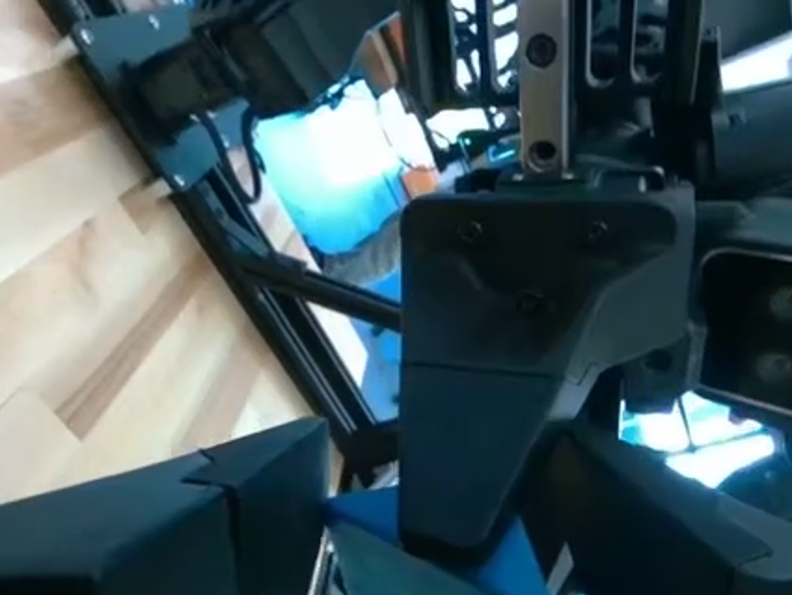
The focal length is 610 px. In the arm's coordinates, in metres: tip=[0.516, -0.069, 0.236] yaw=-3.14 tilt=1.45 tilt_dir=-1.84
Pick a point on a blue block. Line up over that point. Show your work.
Blue block: pixel (435, 588)
Going straight down, the gripper lands at: (441, 447)
Gap right in the picture: about -0.001 m
Gap up in the picture: about -0.027 m
Picture right, in the arm's axes = (cos(yaw), sin(yaw)) = (cos(-3.14), sin(-3.14)) = (-1.000, -0.002)
Picture up, in the arm's axes = (-sin(yaw), cos(yaw)) = (0.002, -1.000)
Move = gap right * picture right + gap up * picture up = -0.001 * (-1.000, -0.002) + (-0.027) * (0.002, -1.000) = (0.001, 0.027) m
Goal = tip + move = (0.516, -0.069) + (0.001, 0.027) = (0.517, -0.042) m
Distance to move = sqrt(0.001^2 + 0.027^2) = 0.027 m
Lined up before moving (within 0.02 m)? 0.027 >= 0.02, so no
